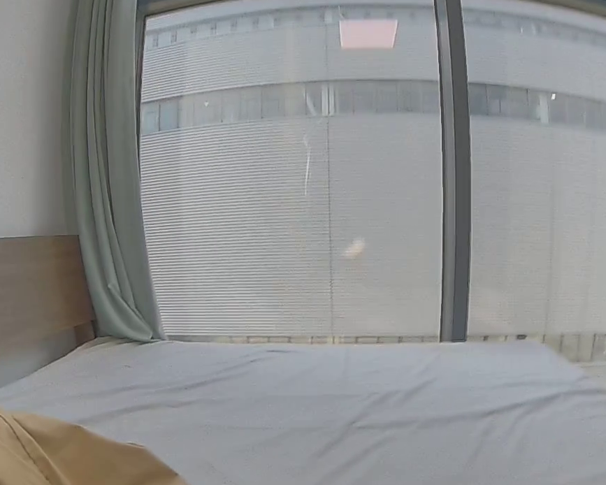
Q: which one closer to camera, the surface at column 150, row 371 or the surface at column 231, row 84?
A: The surface at column 150, row 371
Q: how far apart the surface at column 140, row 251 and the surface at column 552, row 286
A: 5.8 ft
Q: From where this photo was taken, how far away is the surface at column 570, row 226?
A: 4.4 ft
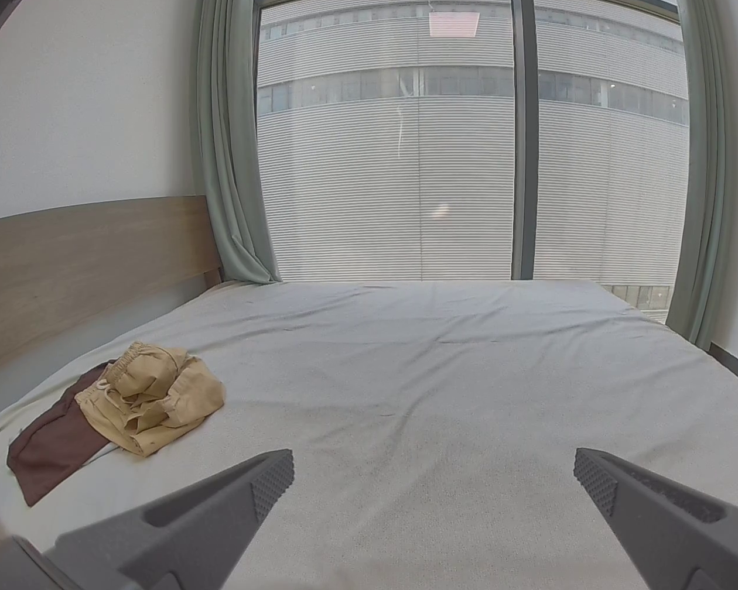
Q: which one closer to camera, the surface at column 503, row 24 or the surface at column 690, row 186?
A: The surface at column 690, row 186
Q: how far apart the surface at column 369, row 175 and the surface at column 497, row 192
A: 2.2 ft
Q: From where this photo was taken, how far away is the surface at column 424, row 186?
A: 4.8 ft
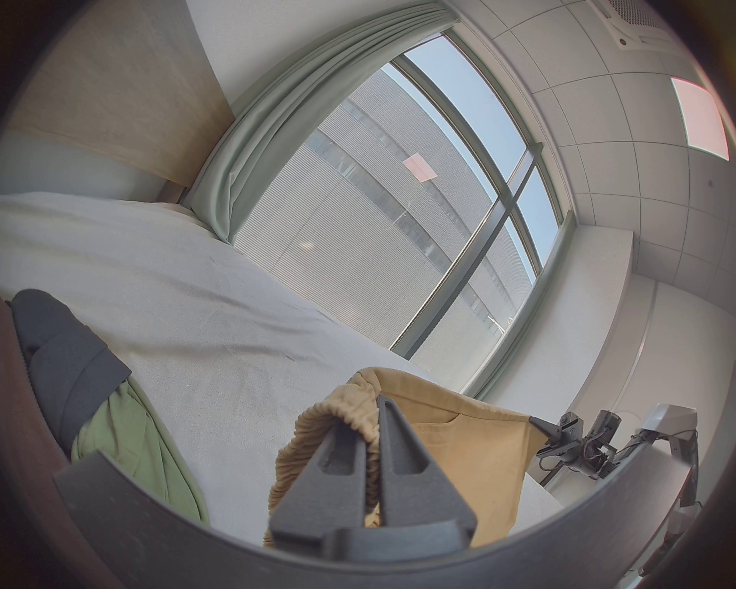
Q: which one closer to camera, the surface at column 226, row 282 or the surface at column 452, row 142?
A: The surface at column 226, row 282
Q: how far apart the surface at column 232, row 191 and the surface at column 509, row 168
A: 7.2 ft
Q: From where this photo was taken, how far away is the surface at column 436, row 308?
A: 4.5 ft
